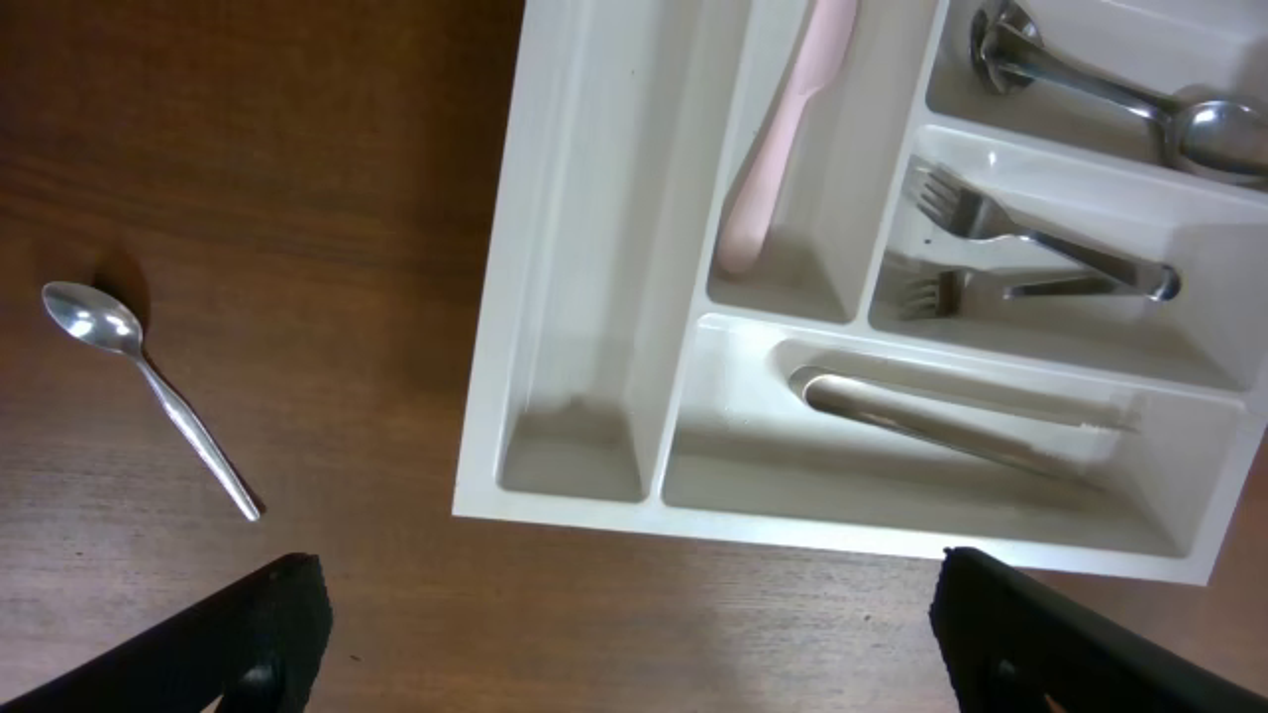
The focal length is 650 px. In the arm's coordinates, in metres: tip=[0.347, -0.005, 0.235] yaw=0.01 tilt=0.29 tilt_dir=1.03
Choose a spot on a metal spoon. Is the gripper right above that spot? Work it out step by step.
Metal spoon: pixel (1209, 131)
Where the gripper would land: (559, 325)
Error right in the picture ≈ 0.347 m
Error up in the picture ≈ 0.105 m
Picture right, in the arm's axes = (cos(yaw), sin(yaw)) = (cos(0.01), sin(0.01)) = (1.000, 0.010)
Picture up, in the arm's axes = (-sin(yaw), cos(yaw)) = (-0.010, 1.000)
Move = error right · picture right + error up · picture up = 0.347 · (1.000, 0.010) + 0.105 · (-0.010, 1.000) = (0.346, 0.108) m
Target = tip + move = (0.347, -0.005) + (0.346, 0.108) = (0.693, 0.103) m
Length of the move = √(0.346² + 0.108²) = 0.362 m
Lined up (within 0.02 m)? 0.362 ≥ 0.02, so no
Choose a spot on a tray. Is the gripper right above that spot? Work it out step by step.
Tray: pixel (640, 432)
Where the gripper would land: (559, 325)
Error right in the picture ≈ 0.040 m
Error up in the picture ≈ -0.053 m
Picture right, in the arm's axes = (cos(yaw), sin(yaw)) = (cos(0.01), sin(0.01)) = (1.000, 0.010)
Picture up, in the arm's axes = (-sin(yaw), cos(yaw)) = (-0.010, 1.000)
Move = error right · picture right + error up · picture up = 0.040 · (1.000, 0.010) + (-0.053) · (-0.010, 1.000) = (0.041, -0.053) m
Target = tip + move = (0.347, -0.005) + (0.041, -0.053) = (0.388, -0.058) m
Length of the move = √(0.041² + (-0.053)²) = 0.067 m
Lined up (within 0.02 m)? 0.067 ≥ 0.02, so no
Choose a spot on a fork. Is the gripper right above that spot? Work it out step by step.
Fork: pixel (953, 204)
Where the gripper would land: (559, 325)
Error right in the picture ≈ 0.211 m
Error up in the picture ≈ 0.064 m
Picture right, in the arm's axes = (cos(yaw), sin(yaw)) = (cos(0.01), sin(0.01)) = (1.000, 0.010)
Picture up, in the arm's axes = (-sin(yaw), cos(yaw)) = (-0.010, 1.000)
Move = error right · picture right + error up · picture up = 0.211 · (1.000, 0.010) + 0.064 · (-0.010, 1.000) = (0.210, 0.066) m
Target = tip + move = (0.347, -0.005) + (0.210, 0.066) = (0.557, 0.061) m
Length of the move = √(0.210² + 0.066²) = 0.220 m
Lined up (within 0.02 m)? 0.220 ≥ 0.02, so no
